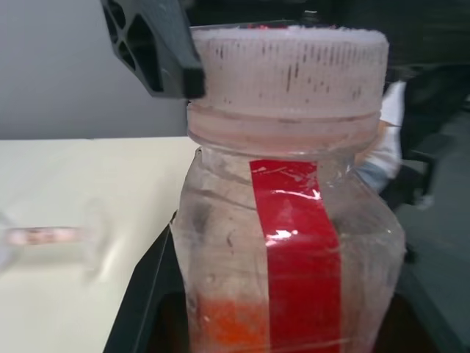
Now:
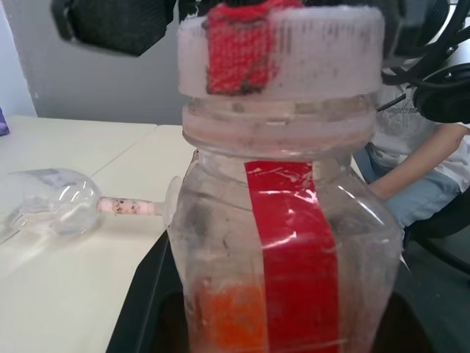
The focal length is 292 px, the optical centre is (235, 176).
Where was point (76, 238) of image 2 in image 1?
out of view
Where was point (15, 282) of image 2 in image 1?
out of view
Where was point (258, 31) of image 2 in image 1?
moved
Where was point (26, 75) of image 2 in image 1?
out of view
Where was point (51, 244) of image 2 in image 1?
out of view
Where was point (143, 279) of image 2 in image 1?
on the gripper
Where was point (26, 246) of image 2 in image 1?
out of view
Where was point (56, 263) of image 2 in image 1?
out of view
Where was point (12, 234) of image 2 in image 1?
out of view
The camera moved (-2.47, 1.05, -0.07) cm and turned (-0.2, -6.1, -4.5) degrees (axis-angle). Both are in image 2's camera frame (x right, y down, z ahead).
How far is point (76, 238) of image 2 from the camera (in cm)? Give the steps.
Match in image 1: out of view, so can't triangulate
Depth by eye ≈ 29.9 cm
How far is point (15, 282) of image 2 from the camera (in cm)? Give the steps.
Match in image 1: out of view, so can't triangulate
Depth by eye ≈ 25.1 cm
